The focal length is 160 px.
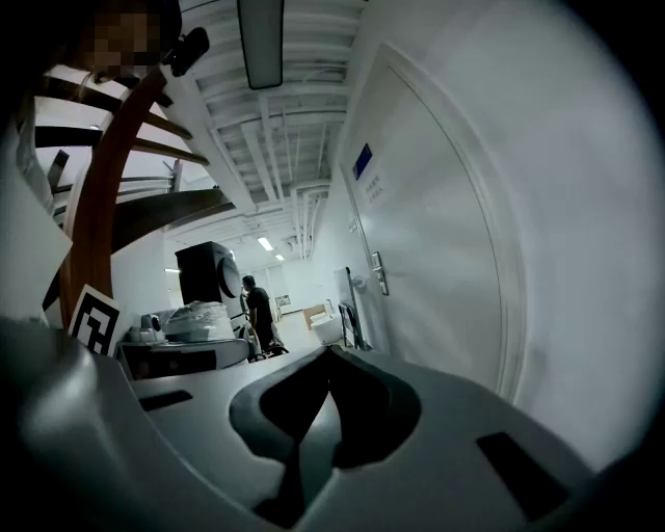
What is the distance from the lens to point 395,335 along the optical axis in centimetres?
110.6

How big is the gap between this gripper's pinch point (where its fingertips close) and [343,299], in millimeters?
1732

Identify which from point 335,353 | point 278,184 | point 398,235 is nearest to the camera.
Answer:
point 335,353

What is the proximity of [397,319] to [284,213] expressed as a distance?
108.64 inches

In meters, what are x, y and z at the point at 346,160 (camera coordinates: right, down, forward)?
(0.136, -0.947, 1.194)

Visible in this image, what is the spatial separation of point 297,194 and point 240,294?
1550 mm

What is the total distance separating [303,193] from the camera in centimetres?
198.1

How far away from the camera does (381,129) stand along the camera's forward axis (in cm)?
67.7

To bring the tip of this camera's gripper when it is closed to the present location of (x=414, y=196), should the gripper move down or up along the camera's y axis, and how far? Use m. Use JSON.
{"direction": "up", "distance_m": 0.398}

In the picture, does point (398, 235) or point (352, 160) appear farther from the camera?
point (352, 160)

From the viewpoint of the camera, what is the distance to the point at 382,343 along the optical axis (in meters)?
1.427

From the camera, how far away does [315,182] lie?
5.907 feet

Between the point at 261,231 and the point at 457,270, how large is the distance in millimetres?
3679

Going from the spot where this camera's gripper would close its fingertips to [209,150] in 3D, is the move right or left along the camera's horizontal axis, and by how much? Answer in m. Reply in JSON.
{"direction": "left", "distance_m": 1.047}

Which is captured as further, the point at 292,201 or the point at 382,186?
the point at 292,201

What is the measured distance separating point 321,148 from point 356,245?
1135 mm

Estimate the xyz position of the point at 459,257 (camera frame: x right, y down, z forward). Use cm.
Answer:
(49.6, -4.8, 50.3)

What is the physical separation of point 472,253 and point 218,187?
2.493m

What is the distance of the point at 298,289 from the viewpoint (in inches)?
176.54

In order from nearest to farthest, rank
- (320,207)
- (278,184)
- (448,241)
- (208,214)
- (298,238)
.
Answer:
(448,241) → (278,184) → (208,214) → (320,207) → (298,238)

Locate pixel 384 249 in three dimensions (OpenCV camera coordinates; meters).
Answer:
(0.364, -0.133, 1.016)

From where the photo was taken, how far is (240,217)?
230.9 cm

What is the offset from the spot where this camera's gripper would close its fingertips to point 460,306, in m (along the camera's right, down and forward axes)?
(0.543, 0.097, 0.423)

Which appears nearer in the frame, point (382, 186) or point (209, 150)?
point (382, 186)

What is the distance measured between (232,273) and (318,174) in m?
1.647

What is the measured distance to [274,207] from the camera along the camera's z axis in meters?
2.285

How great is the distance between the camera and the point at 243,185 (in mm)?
1691
